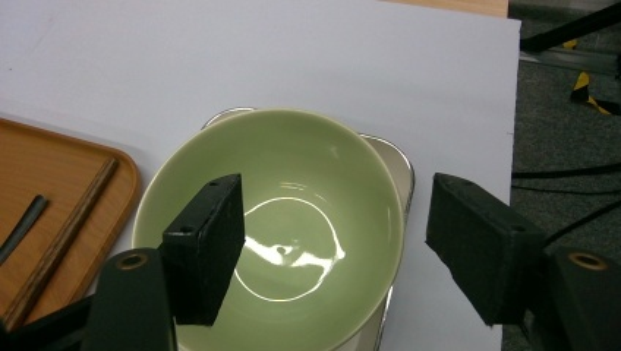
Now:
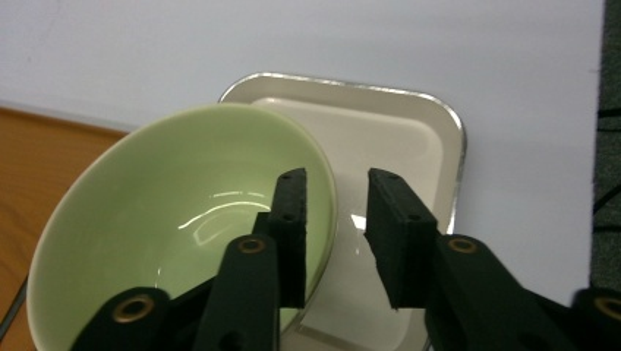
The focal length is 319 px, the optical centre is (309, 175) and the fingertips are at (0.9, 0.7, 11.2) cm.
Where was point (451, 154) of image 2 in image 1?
[402, 189]
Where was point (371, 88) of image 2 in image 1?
[340, 126]
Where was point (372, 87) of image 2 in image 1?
[341, 125]
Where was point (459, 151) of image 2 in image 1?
[408, 188]
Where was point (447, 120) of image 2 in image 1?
[399, 161]
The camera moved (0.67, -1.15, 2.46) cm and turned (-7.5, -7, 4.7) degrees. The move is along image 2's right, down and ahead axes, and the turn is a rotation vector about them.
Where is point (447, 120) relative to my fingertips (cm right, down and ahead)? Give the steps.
Match in image 1: (399, 161)
Lens distortion: small
Without the rotation = (399, 161) rotated by (7.5, 7, -4.7) degrees = (441, 108)
Parallax in y = 108 - 120 = -12 px
Pixels from centre = 108 - 175 = -67 px
Depth = (focal length × move down - pixels from centre × move ahead) / parallax = (319 × (-1.15) - (-67) × 2.46) / (-12) = (-366.85 - (-164.82)) / (-12) = -202.03 / (-12) = 16.8 cm
Right of the camera = (x - centre x) × depth / focal length = (447 - 309) × 16.8 / 319 = 7.3 cm
Down from the camera = (y - centre y) × depth / focal length = (120 - 175) × 16.8 / 319 = -2.9 cm
From the fingertips = (right, down, depth) - fingertips = (7.3, -2.9, 16.8) - (0.9, 0.7, 11.2) = (6.4, -3.6, 5.6) cm
Between the fingers? no
